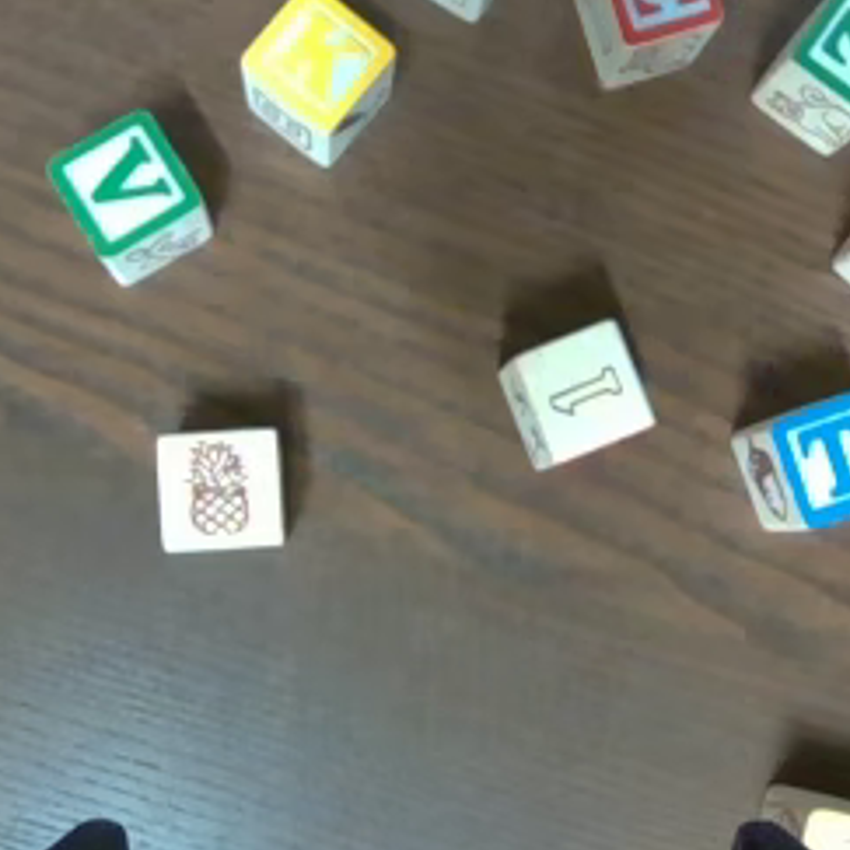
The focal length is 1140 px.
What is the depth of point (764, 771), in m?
0.33
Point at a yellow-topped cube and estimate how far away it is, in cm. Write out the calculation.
Location: (320, 61)
Opposite edges: (267, 32), (369, 117)
Apparent size = sqrt((369 - 267)^2 + (117 - 32)^2) = 133 px
True size: about 3.4 cm
Distance = focal length * true size / apparent size = 1140 * 3.4 / 133 = 29.1 cm
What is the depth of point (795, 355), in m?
0.33
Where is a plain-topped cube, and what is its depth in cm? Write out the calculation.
Location: (568, 383)
Opposite edges: (515, 417), (636, 372)
Apparent size = sqrt((636 - 515)^2 + (417 - 372)^2) = 129 px
True size: about 3.4 cm
Distance = focal length * true size / apparent size = 1140 * 3.4 / 129 = 30.0 cm
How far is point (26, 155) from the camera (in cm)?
31.9
